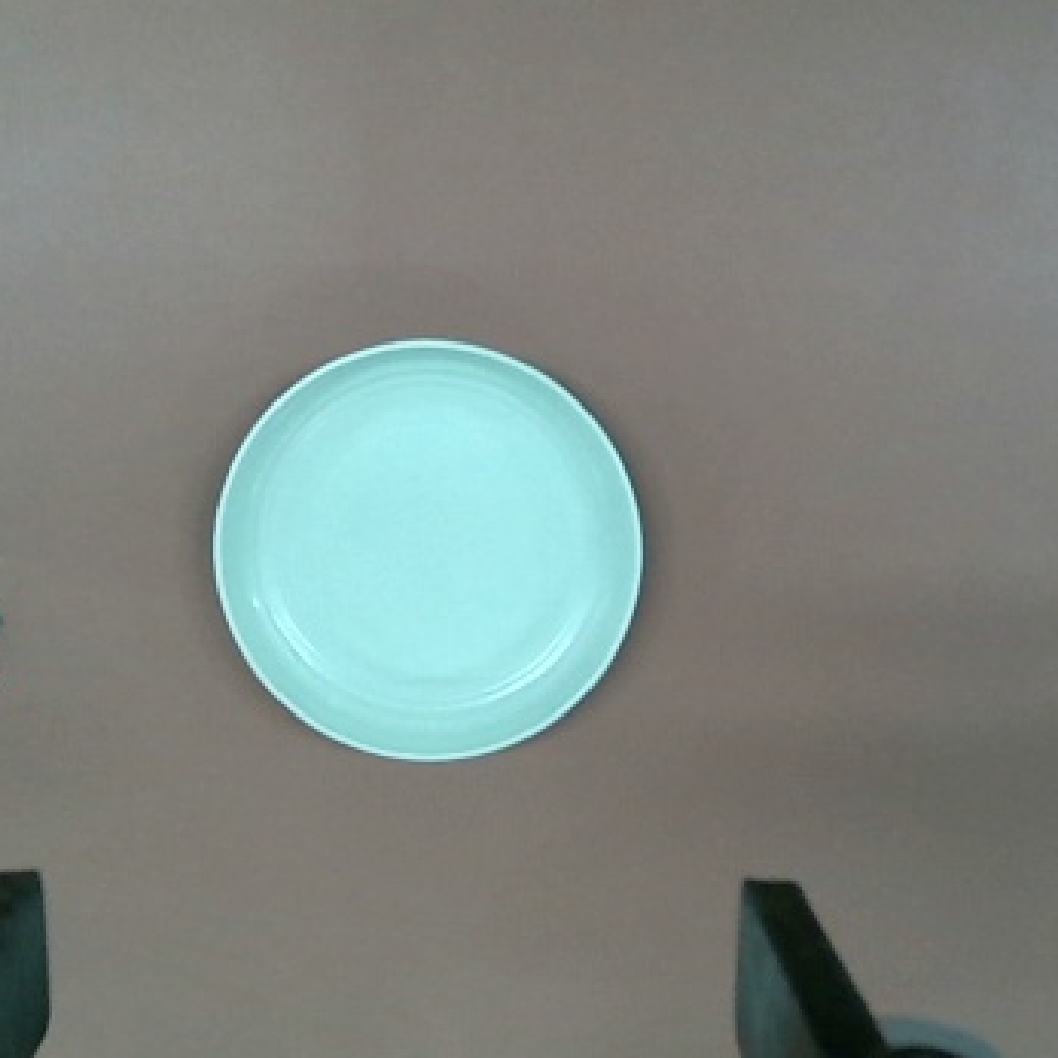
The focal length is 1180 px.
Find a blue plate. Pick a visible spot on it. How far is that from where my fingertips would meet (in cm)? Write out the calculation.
Where the fingertips would meet: pixel (402, 906), depth ≈ 16.4 cm
Blue plate: pixel (428, 525), depth ≈ 56.8 cm
Ahead = object depth - fingertip depth = 56.8 - 16.4 = 40.4 cm
Right of the fingertips ≈ -1.4 cm
Down from the fingertips ≈ -3.6 cm
Straight-line distance = √(ahead² + right² + down²) = √(40.4² + (-1.4)² + (-3.6)²) = 40.6 cm
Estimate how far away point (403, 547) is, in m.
0.57
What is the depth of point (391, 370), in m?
0.55
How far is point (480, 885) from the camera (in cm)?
59.7
